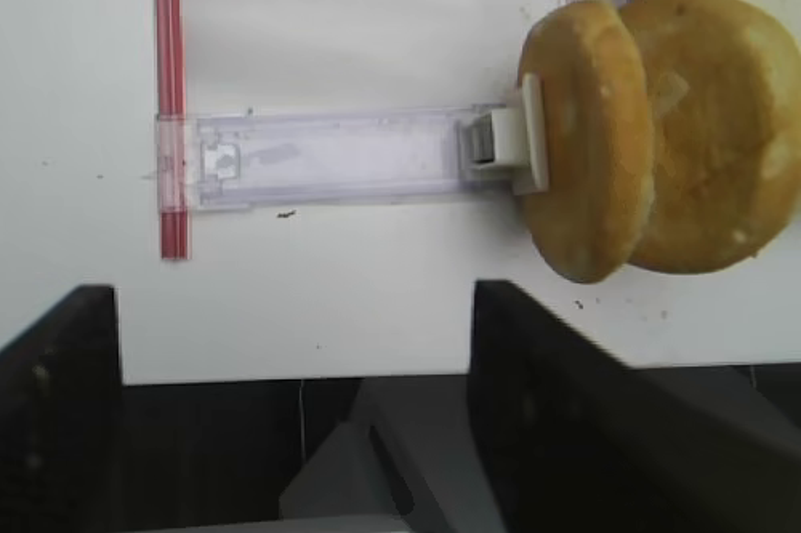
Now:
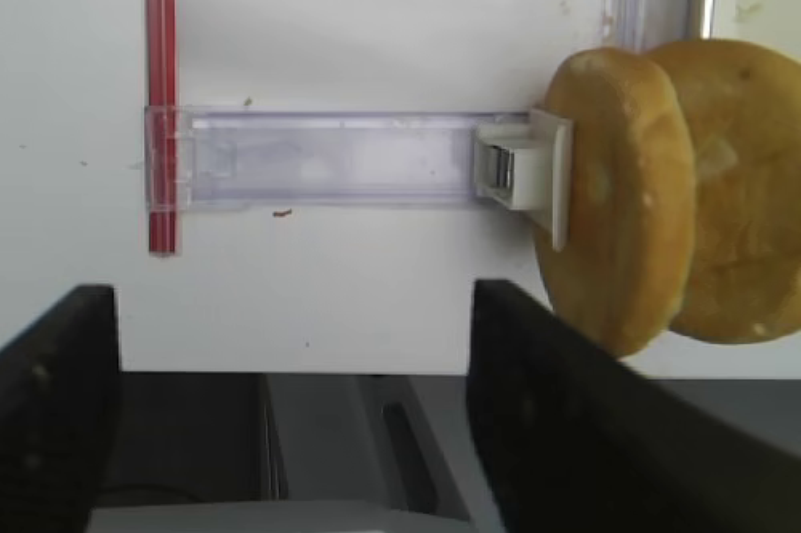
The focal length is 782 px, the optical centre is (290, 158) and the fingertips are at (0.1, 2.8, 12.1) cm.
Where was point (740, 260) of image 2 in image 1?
[709, 175]
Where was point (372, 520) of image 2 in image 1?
[393, 524]
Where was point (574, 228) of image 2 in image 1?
[553, 171]
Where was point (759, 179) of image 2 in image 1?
[709, 95]
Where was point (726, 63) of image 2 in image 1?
[664, 6]
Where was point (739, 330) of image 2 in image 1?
[721, 242]
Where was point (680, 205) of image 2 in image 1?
[633, 91]
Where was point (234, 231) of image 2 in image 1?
[242, 233]
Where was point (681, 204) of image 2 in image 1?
[634, 90]
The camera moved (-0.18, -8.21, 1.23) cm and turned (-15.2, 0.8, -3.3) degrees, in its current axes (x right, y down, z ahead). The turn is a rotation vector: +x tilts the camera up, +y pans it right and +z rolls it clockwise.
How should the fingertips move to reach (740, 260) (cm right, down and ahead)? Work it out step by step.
Match in image 1: (709, 175)
Lens distortion: small
With the camera's turn undone = (709, 175) rotated by (15.2, -0.8, 3.3) degrees = (710, -11)
Disparity in y = -11 - 260 = -271 px
Pixels from centre = -11 - 158 = -169 px
Depth = (focal length * move down - pixels from centre * move ahead) / disparity = (782 * (-8.21) - (-169) * 1.23) / (-271) = (-6420.22 - (-207.87)) / (-271) = -6212.35 / (-271) = 22.9 cm
Right of the camera: about 13.0 cm
Down from the camera: about 2.9 cm
Offset = (right, down, depth) - fingertips = (13.0, 2.9, 22.9) - (0.1, 2.8, 12.1) = (12.9, 0.1, 10.8) cm
Between the fingers? no
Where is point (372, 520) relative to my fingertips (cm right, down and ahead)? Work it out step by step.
Match in image 1: (393, 524)
Lens distortion: small
With the camera's turn undone = (393, 524) rotated by (15.2, -0.8, 3.3) degrees = (360, 298)
Disparity in y = 298 - 520 = -222 px
Pixels from centre = 298 - 158 = 140 px
Depth = (focal length * move down - pixels from centre * move ahead) / disparity = (782 * (-8.21) - 140 * 1.23) / (-222) = (-6420.22 - 172.2) / (-222) = -6592.42 / (-222) = 29.7 cm
Right of the camera = (x - centre x) * depth / focal length = (372 - 290) * 29.7 / 782 = 3.1 cm
Down from the camera = (y - centre y) * depth / focal length = (520 - 158) * 29.7 / 782 = 13.7 cm
Offset = (right, down, depth) - fingertips = (3.1, 13.7, 29.7) - (0.1, 2.8, 12.1) = (3.0, 10.9, 17.6) cm
Between the fingers? no
